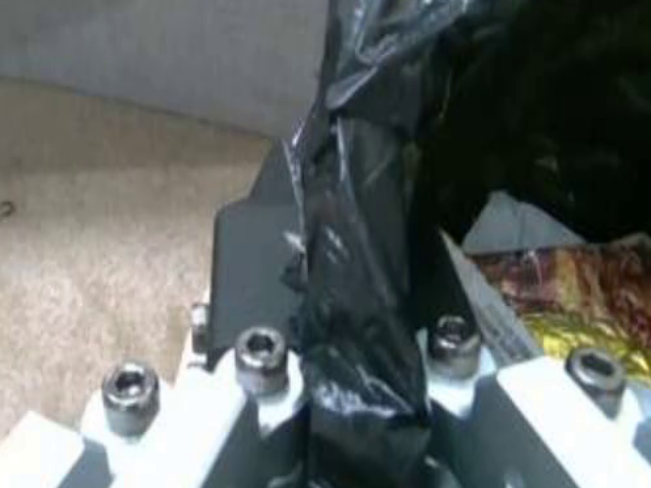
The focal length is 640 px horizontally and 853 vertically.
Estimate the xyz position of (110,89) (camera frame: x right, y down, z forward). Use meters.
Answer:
(-0.229, -0.122, 0.646)

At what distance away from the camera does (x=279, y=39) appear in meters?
0.563

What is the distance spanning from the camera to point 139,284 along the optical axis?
539 mm

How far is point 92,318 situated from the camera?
0.517 m

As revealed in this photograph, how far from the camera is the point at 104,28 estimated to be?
0.593 m

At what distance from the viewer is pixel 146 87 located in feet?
2.074

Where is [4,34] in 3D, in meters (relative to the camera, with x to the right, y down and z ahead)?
(-0.336, -0.164, 0.618)

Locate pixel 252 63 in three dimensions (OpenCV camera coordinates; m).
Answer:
(-0.070, -0.126, 0.585)

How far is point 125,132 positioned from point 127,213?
0.087 m

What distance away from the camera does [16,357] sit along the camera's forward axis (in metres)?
0.491

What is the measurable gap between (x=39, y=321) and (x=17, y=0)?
253mm

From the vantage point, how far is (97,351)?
501 millimetres

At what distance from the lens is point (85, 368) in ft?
1.616

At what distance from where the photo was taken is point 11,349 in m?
0.495

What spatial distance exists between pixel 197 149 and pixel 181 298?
0.141 m
